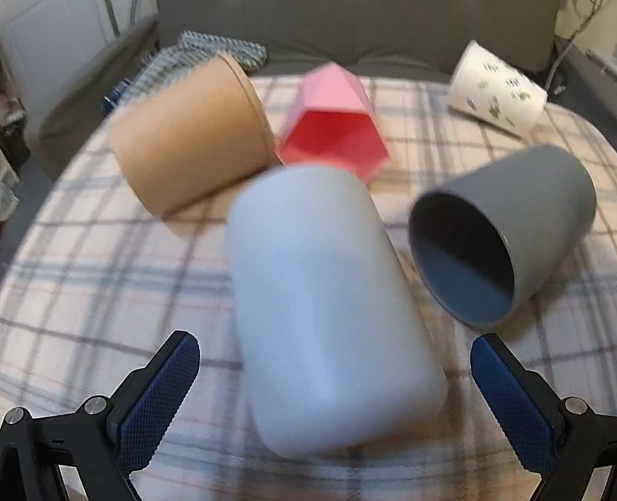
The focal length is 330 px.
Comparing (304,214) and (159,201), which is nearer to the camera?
(304,214)

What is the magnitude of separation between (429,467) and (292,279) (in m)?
0.104

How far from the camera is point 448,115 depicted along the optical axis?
271mm

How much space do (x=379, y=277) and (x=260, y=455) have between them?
0.314 ft

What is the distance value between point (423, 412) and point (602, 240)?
21.1cm

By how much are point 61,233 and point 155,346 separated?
144mm

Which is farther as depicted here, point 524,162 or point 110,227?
point 110,227

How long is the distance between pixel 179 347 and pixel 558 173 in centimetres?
18.2

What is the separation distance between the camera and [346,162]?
226mm

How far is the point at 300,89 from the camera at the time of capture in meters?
0.218

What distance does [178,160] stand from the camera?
17.2cm

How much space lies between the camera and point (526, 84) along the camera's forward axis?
21.2cm

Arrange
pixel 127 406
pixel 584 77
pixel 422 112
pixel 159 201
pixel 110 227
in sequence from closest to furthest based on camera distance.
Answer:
pixel 127 406 < pixel 159 201 < pixel 110 227 < pixel 422 112 < pixel 584 77

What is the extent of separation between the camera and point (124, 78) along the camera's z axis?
73.3cm

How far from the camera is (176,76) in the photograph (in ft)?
2.193

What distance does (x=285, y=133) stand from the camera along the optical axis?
18.7cm

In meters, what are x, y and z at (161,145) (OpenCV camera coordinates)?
(-0.082, -0.057, 0.165)

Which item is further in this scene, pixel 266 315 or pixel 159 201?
pixel 159 201

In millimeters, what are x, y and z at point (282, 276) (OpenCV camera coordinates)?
(-9, 9, 110)

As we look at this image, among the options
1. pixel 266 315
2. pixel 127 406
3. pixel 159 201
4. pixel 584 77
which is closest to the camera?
pixel 127 406

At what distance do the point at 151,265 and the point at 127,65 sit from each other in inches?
34.03

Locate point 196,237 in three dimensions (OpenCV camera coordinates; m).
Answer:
(-0.071, -0.008, 0.202)

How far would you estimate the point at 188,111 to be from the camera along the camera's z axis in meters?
0.165
